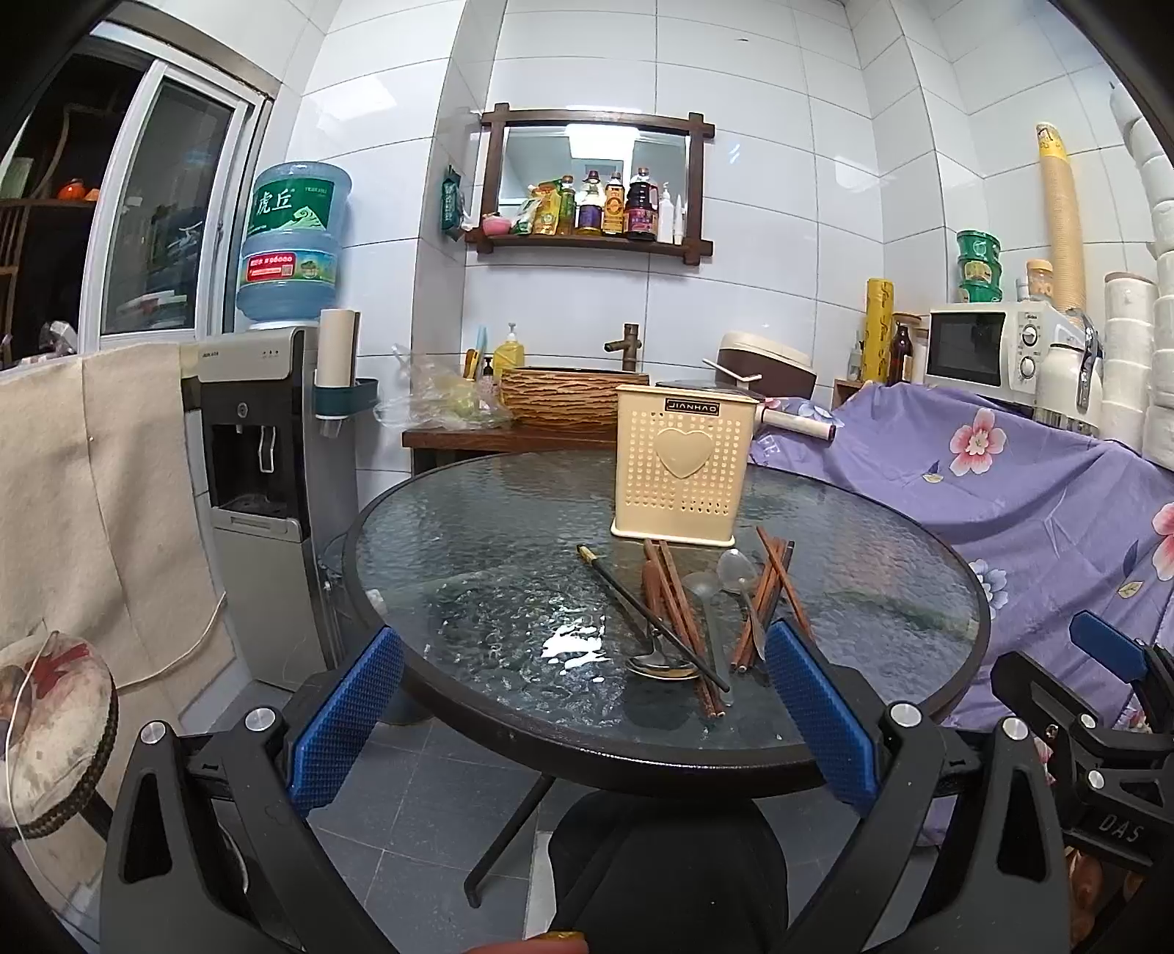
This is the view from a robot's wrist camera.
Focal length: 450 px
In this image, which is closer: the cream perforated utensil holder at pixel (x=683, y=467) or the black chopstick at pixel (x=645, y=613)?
The black chopstick sits closer.
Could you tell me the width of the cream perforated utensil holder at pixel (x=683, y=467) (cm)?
13.1 centimetres wide.
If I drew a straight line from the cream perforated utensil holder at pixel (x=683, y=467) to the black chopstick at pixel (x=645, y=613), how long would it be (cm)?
roughly 17.4 centimetres
